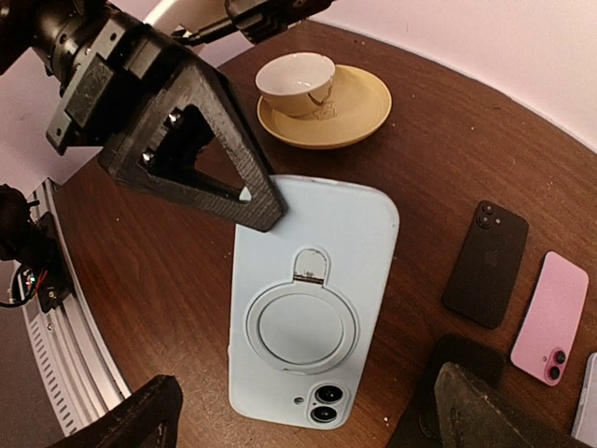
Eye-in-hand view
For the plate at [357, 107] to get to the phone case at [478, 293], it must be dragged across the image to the right.
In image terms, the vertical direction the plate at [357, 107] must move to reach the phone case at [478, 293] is down.
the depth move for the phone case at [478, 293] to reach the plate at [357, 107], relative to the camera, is farther
